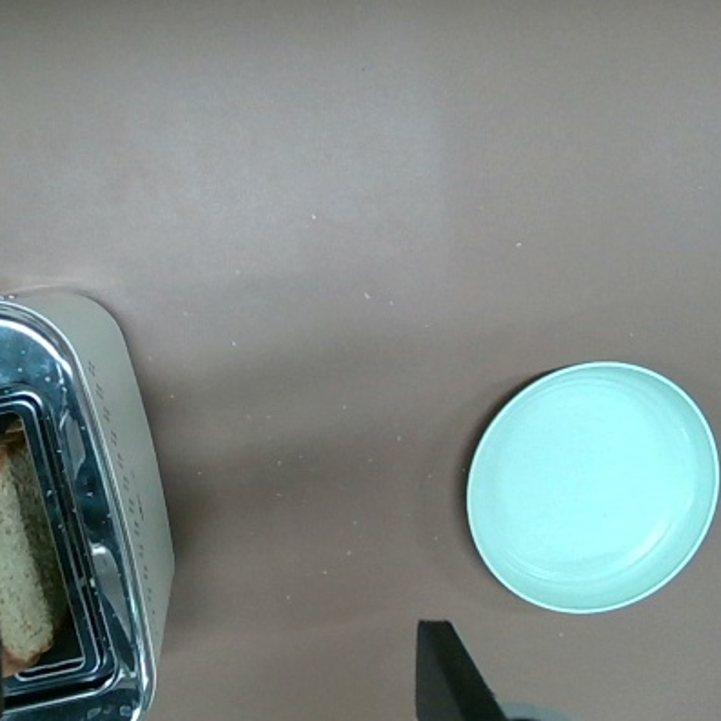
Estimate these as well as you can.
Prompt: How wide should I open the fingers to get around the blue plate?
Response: Roughly 0.19m.

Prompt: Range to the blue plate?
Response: It's 0.55m away.

